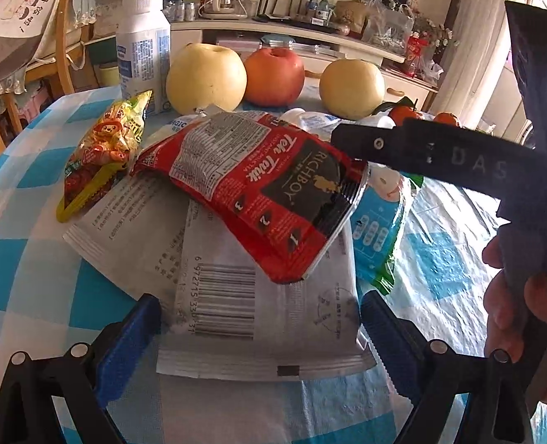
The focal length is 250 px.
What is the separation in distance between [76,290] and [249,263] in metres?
0.104

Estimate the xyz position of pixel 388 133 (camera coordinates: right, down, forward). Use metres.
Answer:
(0.049, -0.037, 0.095)

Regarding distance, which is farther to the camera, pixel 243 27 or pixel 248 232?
pixel 243 27

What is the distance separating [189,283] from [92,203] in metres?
0.103

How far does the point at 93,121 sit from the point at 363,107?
316mm

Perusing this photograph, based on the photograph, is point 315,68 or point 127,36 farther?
point 315,68

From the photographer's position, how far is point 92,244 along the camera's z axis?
0.107m

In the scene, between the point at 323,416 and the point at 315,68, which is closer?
the point at 323,416

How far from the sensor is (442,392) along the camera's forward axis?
46 mm

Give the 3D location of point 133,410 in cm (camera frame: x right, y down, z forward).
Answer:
(-6.3, 8.7, 7.9)

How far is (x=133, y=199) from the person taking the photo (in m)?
0.122

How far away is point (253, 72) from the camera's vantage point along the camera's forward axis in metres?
0.236

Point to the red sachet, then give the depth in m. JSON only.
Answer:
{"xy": [261, 195], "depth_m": 0.096}

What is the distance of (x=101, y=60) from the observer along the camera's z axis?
3.042 feet

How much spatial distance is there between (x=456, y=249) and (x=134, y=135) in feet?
0.905

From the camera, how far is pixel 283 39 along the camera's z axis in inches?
42.72

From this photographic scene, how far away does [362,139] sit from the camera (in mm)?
107

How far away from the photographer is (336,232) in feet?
0.301
